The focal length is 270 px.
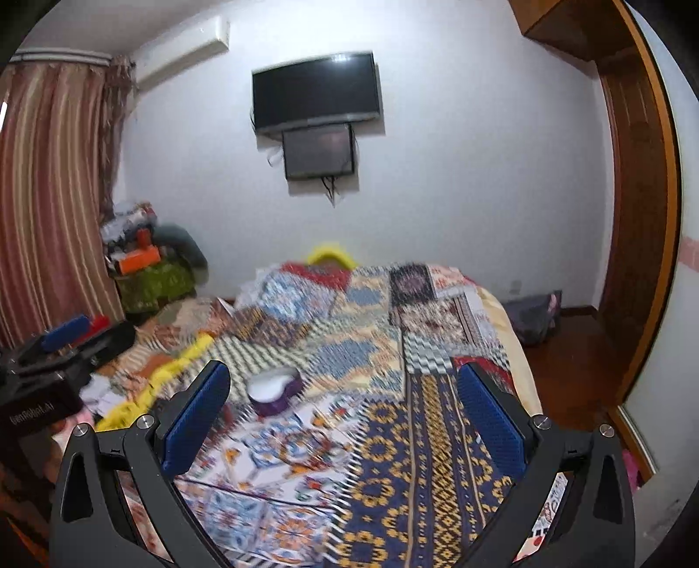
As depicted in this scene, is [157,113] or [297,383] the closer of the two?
[297,383]

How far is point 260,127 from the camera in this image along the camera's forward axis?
4.279 ft

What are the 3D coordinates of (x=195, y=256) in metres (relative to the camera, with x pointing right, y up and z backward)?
(-0.981, 0.222, -1.628)

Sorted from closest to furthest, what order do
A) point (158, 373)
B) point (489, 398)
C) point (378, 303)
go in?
point (489, 398)
point (158, 373)
point (378, 303)

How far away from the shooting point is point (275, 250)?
1645 mm

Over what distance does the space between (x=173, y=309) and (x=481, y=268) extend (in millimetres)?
1741

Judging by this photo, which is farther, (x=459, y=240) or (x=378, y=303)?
(x=459, y=240)

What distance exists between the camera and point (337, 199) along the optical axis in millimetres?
1480

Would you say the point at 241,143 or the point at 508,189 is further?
the point at 241,143

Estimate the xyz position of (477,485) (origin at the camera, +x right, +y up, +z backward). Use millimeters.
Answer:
(141, -203, -198)

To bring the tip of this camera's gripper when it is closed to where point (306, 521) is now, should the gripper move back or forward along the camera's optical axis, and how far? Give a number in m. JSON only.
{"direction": "forward", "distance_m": 0.035}

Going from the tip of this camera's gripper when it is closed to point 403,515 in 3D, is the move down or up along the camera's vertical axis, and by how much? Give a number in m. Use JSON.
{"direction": "down", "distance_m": 0.169}

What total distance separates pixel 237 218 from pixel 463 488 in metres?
1.731

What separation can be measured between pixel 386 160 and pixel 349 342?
1171 millimetres

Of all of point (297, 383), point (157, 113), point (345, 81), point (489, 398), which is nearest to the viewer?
point (489, 398)

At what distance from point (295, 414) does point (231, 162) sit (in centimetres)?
160.5

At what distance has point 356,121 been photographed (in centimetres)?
125.8

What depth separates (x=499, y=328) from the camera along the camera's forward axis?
0.602m

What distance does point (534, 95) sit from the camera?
1.014 m

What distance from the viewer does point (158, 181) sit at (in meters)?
1.556

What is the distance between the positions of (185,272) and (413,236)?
59.91 inches

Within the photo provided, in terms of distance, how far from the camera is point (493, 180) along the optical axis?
129.2 cm

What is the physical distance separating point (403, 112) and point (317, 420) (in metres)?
1.513

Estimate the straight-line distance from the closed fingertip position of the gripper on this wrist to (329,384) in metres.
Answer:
0.330

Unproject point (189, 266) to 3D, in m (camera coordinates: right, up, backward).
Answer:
(-1.076, 0.160, -1.707)

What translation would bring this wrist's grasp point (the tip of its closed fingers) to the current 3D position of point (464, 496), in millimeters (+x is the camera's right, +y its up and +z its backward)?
(122, -169, -59)

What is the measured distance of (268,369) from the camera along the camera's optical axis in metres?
0.454
